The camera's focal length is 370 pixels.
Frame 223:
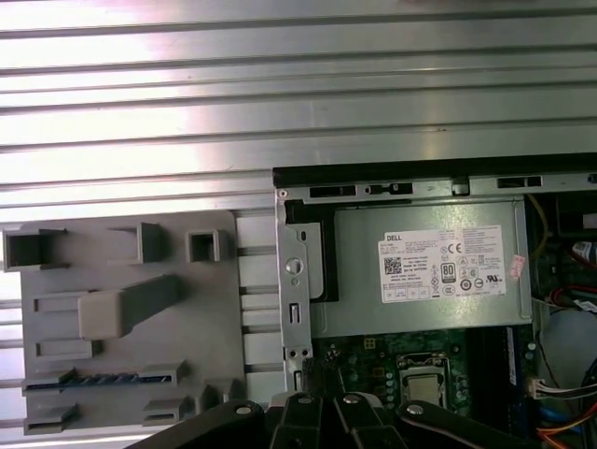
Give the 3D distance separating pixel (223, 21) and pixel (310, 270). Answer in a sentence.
From pixel (223, 21) to pixel (310, 270) it is 12.3 inches.
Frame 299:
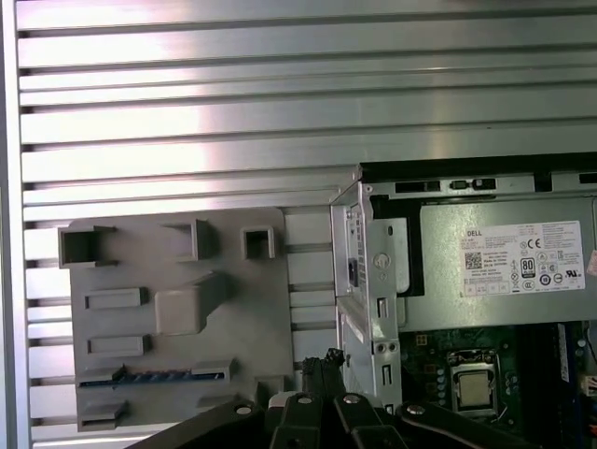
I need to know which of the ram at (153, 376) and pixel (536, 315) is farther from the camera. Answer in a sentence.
Of the ram at (153, 376) and pixel (536, 315), the camera is farther from the ram at (153, 376).
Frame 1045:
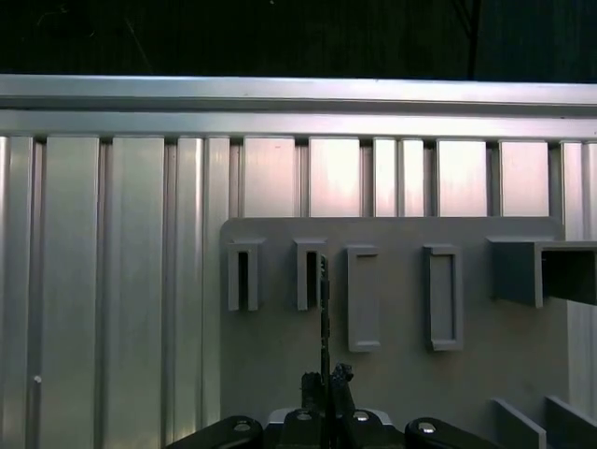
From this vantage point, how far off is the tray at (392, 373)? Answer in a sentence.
The distance from the camera to the tray at (392, 373) is 8.5 inches.
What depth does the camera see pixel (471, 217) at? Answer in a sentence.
The range from the camera to pixel (471, 217) is 8.7 inches.
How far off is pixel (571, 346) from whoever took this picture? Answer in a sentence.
Pixel (571, 346) sits 8.9 inches from the camera.
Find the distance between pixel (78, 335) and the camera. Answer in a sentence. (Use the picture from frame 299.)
In camera coordinates, pixel (78, 335) has a depth of 14.5 inches.
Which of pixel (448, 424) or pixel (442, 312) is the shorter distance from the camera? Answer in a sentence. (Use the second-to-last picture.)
From the camera's viewpoint, the closer of pixel (448, 424) and pixel (442, 312) is pixel (448, 424).
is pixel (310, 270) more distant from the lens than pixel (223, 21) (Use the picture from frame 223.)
No.
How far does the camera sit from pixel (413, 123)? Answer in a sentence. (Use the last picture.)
The distance from the camera to pixel (413, 123) comes out to 9.0 inches.
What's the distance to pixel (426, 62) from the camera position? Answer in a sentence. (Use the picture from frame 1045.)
The depth at pixel (426, 62) is 41.7 inches.
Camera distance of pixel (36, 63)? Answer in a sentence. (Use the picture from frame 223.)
The camera is separated from pixel (36, 63) by 15.1 inches.
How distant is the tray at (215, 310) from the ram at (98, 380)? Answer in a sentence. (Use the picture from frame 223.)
The direct distance between the ram at (98, 380) and the tray at (215, 310) works out to 5.1 inches.
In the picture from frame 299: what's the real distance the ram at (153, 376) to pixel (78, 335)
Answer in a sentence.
As the crow flies, the ram at (153, 376) to pixel (78, 335) is 3.5 inches.
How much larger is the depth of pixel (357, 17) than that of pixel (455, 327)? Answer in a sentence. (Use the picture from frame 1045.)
Relative to the camera, pixel (357, 17) is deeper than pixel (455, 327) by 33.5 inches.
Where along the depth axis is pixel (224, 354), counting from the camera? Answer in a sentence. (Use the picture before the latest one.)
Along the camera's viewing axis, pixel (224, 354) is 14.6 inches out.
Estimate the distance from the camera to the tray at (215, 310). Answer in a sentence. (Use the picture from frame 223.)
The distance from the camera to the tray at (215, 310) is 14.7 inches.
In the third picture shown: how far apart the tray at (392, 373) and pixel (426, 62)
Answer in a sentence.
A string stretched from the tray at (392, 373) to pixel (426, 62) would measure 41.9 inches.
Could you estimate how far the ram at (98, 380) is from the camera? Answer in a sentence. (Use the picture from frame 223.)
Measured from the camera, the ram at (98, 380) is 14.0 inches away.
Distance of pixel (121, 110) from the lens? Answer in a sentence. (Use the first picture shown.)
Pixel (121, 110) has a depth from the camera of 15.1 inches.
